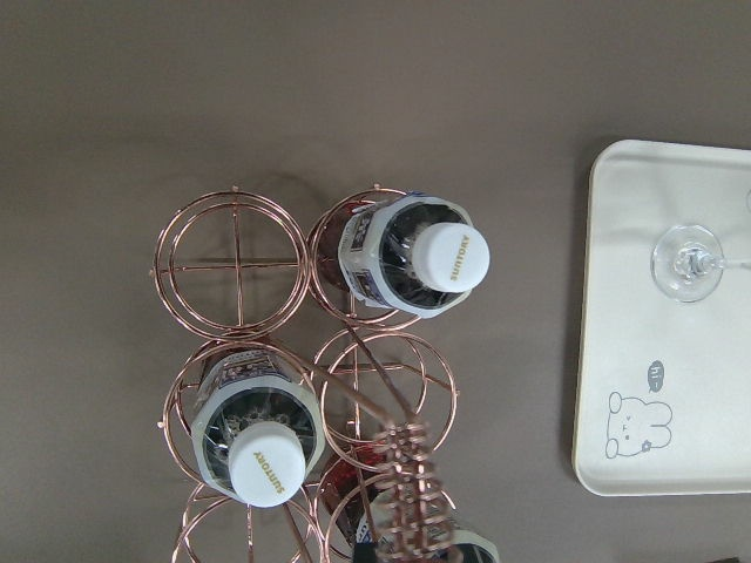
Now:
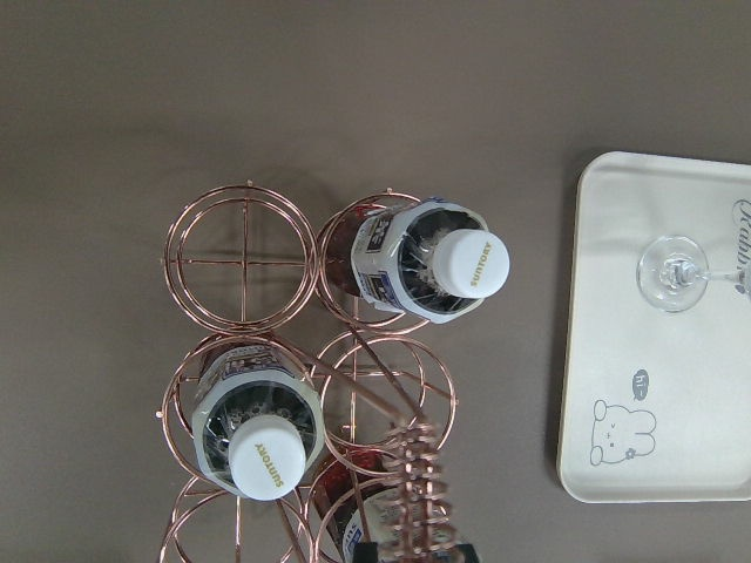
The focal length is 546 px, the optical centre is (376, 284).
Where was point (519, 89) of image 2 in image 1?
[529, 78]
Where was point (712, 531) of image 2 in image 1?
[730, 523]
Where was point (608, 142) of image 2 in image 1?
[620, 130]
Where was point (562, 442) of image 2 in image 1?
[577, 435]
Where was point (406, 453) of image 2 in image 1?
moved
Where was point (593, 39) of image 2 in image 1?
[603, 26]
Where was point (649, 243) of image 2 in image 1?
[663, 232]
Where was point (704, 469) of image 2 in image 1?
[721, 461]
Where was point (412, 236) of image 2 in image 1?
moved
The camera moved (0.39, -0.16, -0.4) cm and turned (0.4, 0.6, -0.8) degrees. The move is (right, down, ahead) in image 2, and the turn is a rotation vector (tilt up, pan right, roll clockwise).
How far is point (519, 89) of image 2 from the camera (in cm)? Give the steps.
Same point in image 1: (529, 78)
Lens distortion: small
Corrected for the turn = (529, 78) rotated by (-0.4, -0.6, 0.8) degrees = (525, 85)
Disparity in x = 525 - 519 = 6 px, too small to triangulate
Depth by eye ~ 46.2 cm
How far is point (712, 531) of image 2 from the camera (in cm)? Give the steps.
Same point in image 1: (730, 523)
Lens distortion: small
Corrected for the turn = (730, 523) rotated by (-0.4, -0.6, 0.8) degrees = (720, 531)
Disparity in x = 720 - 712 = 8 px, too small to triangulate
Depth by eye ~ 51.2 cm
